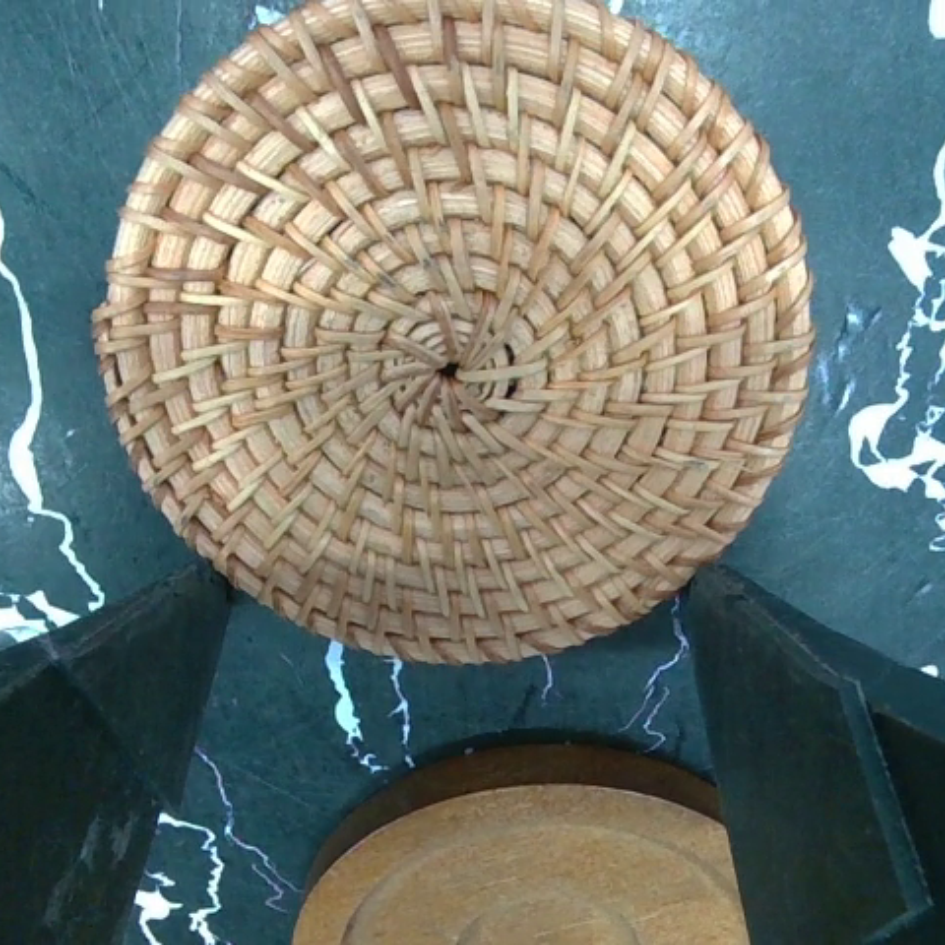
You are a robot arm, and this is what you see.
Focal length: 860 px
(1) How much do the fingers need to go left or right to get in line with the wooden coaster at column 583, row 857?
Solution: Something like 0.025 metres right.
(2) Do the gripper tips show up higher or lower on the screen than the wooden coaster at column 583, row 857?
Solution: In the image, the gripper tips appear higher than the wooden coaster at column 583, row 857.
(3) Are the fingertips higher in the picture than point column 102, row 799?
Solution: Yes.
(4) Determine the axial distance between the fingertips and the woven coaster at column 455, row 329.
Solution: About 0.015 metres along the axis.
